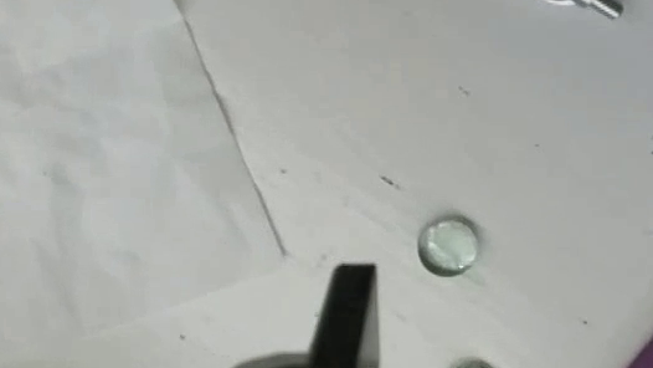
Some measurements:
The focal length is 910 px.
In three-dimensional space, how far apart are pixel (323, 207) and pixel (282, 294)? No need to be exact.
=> About 3 cm.
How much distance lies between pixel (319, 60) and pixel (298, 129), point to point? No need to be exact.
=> About 2 cm.
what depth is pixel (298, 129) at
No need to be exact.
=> The depth is 29 cm.
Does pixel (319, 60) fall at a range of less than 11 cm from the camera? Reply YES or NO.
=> NO
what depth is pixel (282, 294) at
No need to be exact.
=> Maybe 31 cm.
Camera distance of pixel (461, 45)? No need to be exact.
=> Maybe 28 cm.
